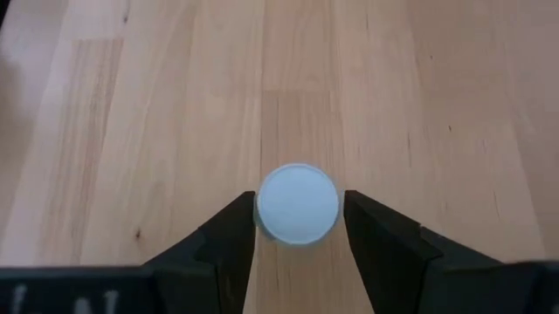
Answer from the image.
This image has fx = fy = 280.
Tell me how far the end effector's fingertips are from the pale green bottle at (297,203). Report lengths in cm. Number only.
2
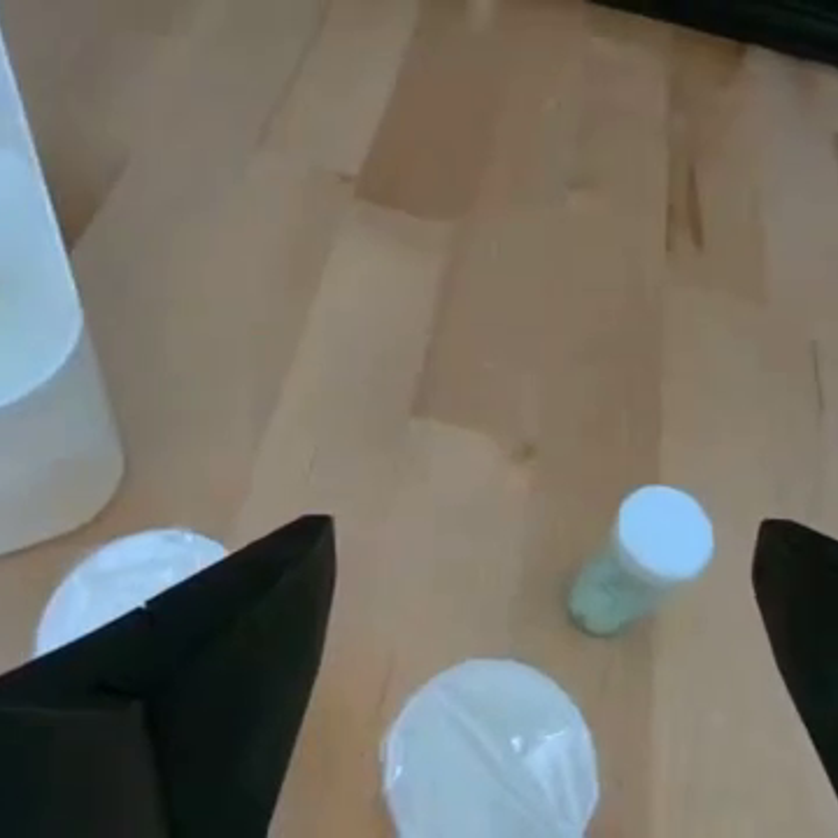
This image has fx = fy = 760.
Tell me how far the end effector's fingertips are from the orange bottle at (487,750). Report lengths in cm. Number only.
7
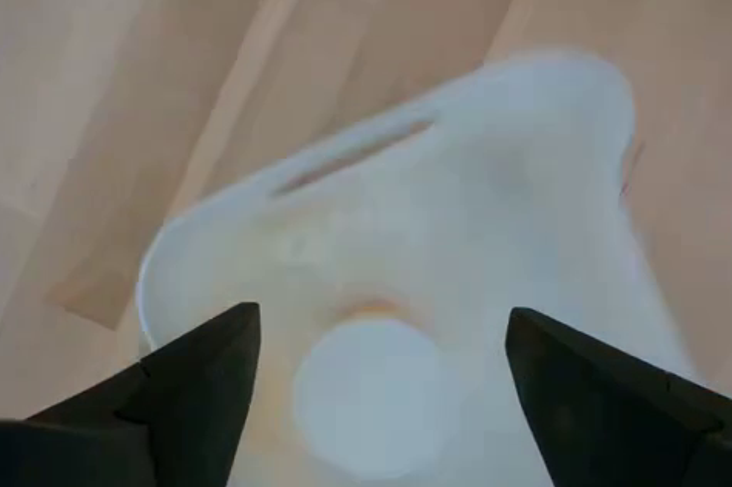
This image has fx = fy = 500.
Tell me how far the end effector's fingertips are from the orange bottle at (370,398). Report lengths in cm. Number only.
10
